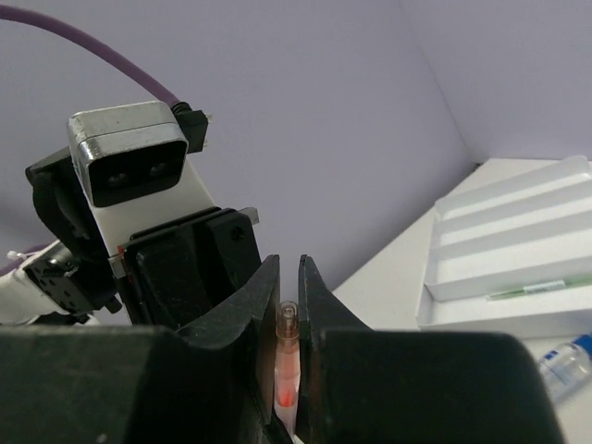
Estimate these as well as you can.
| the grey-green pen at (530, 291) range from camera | 48 centimetres |
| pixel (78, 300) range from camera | 26 centimetres |
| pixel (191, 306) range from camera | 16 centimetres |
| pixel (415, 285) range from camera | 63 centimetres |
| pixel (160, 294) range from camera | 15 centimetres |
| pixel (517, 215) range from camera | 62 centimetres |
